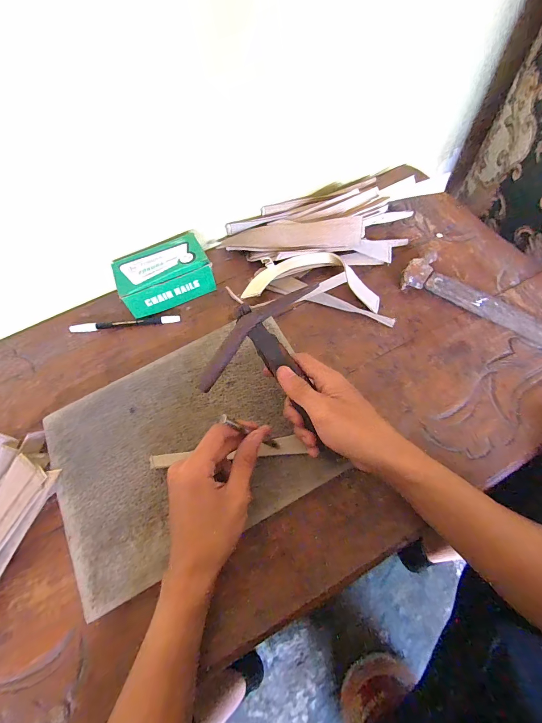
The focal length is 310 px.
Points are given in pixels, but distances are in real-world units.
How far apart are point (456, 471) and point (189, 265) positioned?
39.3 centimetres

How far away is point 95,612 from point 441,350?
44.6 cm

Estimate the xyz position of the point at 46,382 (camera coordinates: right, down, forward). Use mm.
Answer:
(-290, 27, 403)

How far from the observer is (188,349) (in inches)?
15.47

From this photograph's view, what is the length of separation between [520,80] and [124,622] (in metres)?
0.819

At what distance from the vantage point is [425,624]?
580 mm

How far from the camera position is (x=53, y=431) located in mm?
351

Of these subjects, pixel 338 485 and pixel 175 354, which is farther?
pixel 175 354

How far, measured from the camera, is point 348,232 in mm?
428

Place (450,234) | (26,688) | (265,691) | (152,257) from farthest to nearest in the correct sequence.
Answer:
1. (265,691)
2. (450,234)
3. (152,257)
4. (26,688)

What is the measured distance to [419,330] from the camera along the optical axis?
39.8cm

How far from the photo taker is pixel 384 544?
12.02 inches

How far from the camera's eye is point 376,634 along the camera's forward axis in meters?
0.584

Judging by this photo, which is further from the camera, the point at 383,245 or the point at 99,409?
the point at 383,245

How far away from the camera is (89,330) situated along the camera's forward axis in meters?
0.419

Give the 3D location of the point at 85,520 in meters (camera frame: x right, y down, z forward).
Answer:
(-0.183, 0.157, 0.308)

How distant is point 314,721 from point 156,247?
816 millimetres

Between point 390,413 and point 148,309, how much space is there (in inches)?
13.06

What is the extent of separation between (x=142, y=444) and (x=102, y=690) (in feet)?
0.675

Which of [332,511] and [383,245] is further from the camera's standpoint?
[383,245]

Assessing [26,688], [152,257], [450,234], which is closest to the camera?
[26,688]

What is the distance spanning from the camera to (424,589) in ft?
1.953

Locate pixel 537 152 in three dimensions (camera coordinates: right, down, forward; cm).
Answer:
(36.4, -28.6, 42.6)
